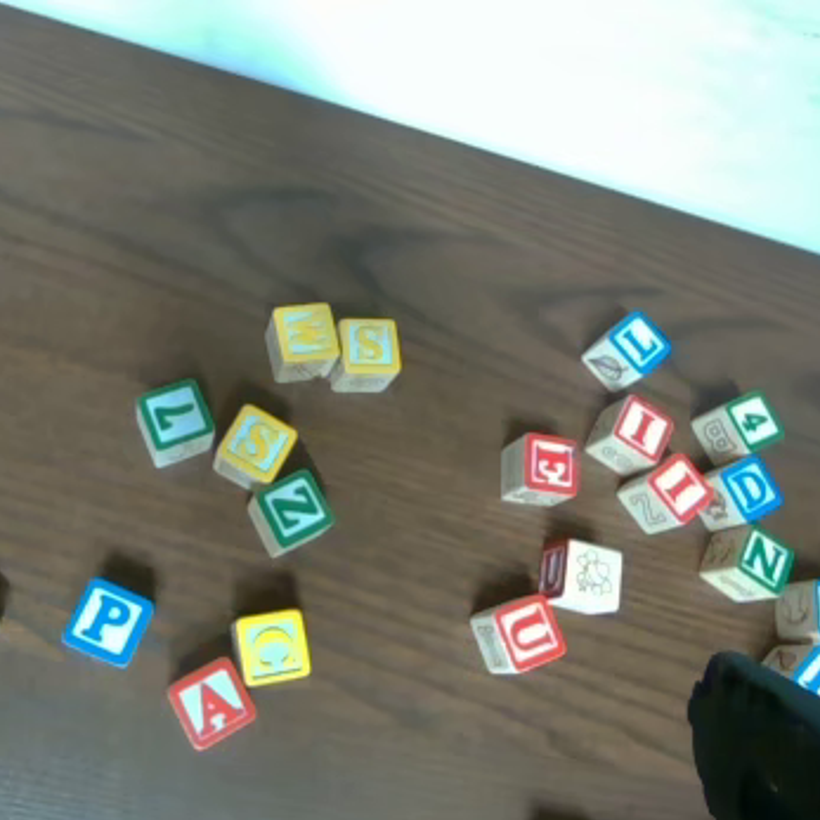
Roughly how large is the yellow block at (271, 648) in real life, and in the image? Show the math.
True size ≈ 3.2 cm
Edges: (266, 612), (277, 684)
Size in the image = √((277 − 266)² + (684 − 612)²) = 73 px
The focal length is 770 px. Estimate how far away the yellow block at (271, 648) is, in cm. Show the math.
Distance = focal length × true size ÷ size in the image = 770 × 3.2 ÷ 73 = 33.8 cm
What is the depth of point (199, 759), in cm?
34.9
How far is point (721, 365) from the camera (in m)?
0.478
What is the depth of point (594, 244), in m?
0.485
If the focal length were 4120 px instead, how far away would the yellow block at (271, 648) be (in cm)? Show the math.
Distance = focal length × true size ÷ size in the image = 4120 × 3.2 ÷ 73 = 180.6 cm
